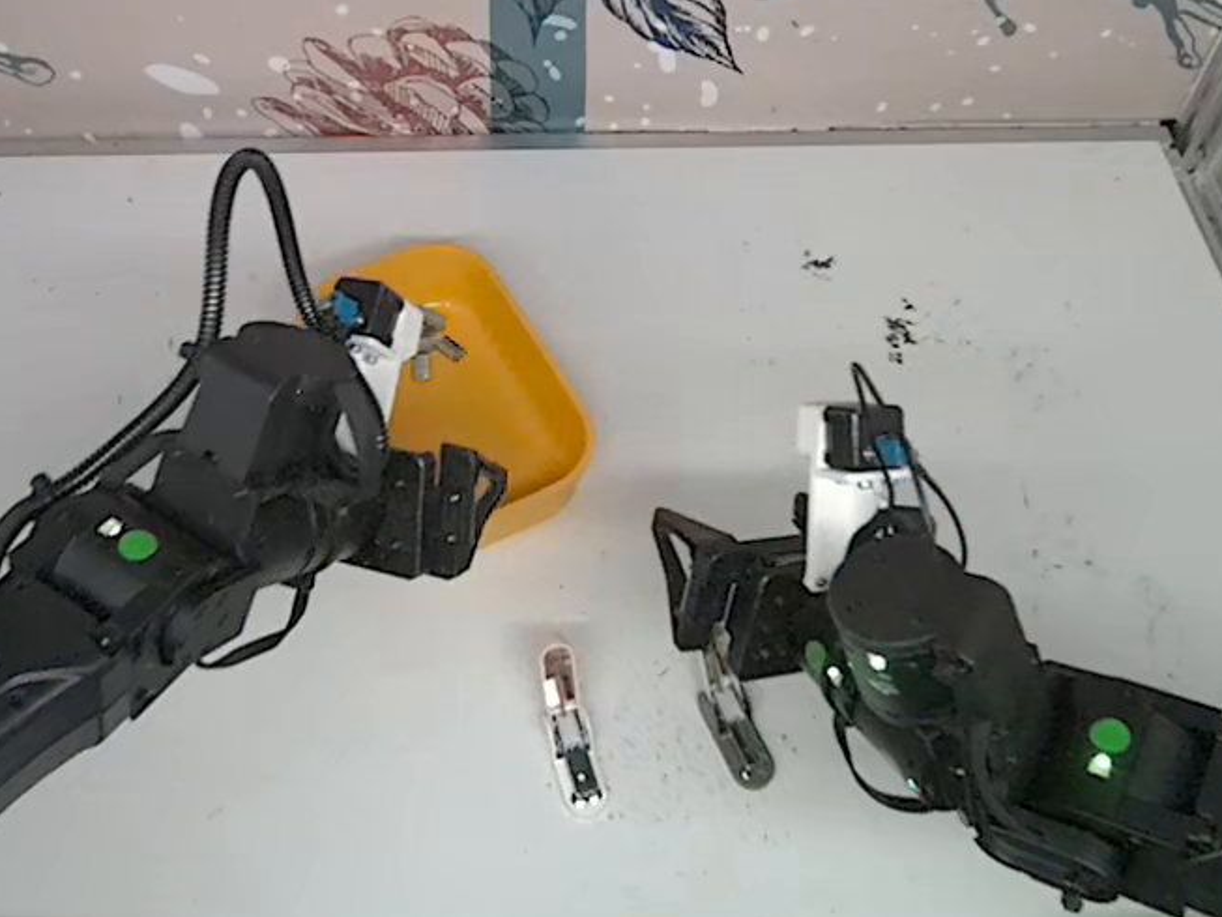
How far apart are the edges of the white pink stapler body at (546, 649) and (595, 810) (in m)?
0.103
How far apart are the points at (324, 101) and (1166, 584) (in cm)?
78.7
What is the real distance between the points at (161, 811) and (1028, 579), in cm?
61.0
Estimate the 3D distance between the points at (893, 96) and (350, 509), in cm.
77.7
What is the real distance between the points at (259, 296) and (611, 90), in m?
0.371
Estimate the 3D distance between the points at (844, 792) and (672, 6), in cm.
70.5
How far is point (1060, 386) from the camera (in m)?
1.064
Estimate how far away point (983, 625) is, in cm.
54.5
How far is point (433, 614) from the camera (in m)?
0.957
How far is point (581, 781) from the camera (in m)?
0.858
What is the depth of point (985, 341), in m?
1.092
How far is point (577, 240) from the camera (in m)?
1.164
